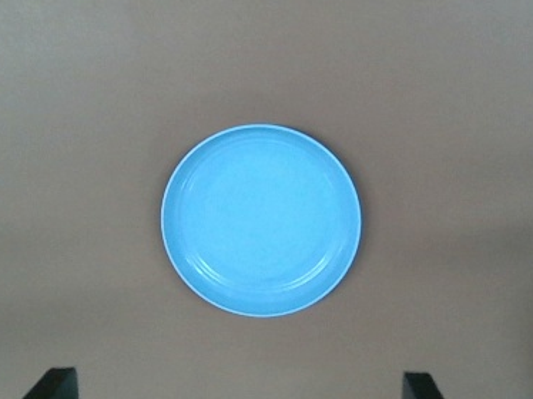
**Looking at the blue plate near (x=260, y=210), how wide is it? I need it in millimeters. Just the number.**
199

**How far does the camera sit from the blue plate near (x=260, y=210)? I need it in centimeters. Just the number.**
56.3

